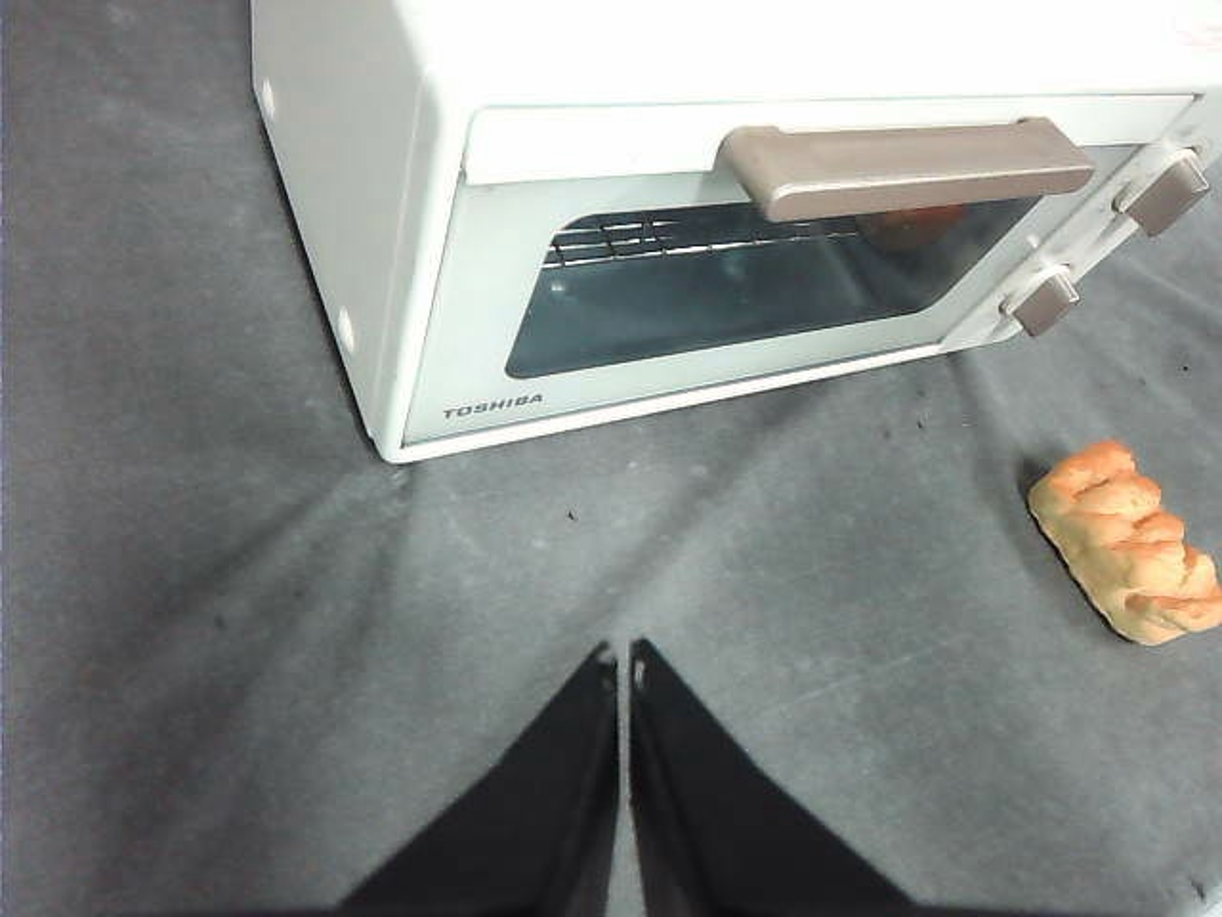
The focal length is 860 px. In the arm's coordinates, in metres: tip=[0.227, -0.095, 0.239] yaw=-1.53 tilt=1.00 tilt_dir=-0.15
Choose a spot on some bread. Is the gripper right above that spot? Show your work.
Bread: at (1148, 581)
Where the gripper would land: (453, 910)
Gap right in the image ≈ 0.314 m
Gap up in the image ≈ 0.148 m
Image right, in the arm's axes = (cos(yaw), sin(yaw)) = (cos(-1.53), sin(-1.53)) = (0.041, -0.999)
Image up, in the arm's axes = (-sin(yaw), cos(yaw)) = (0.999, 0.041)
Move = gap right × image right + gap up × image up = 0.314 × (0.041, -0.999) + 0.148 × (0.999, 0.041) = (0.161, -0.308) m
Target = tip + move = (0.227, -0.095) + (0.161, -0.308) = (0.388, -0.403) m
Distance to move = √(0.161² + (-0.308)²) = 0.348 m
Lined up (within 0.02 m)? 0.348 ≥ 0.02, so no
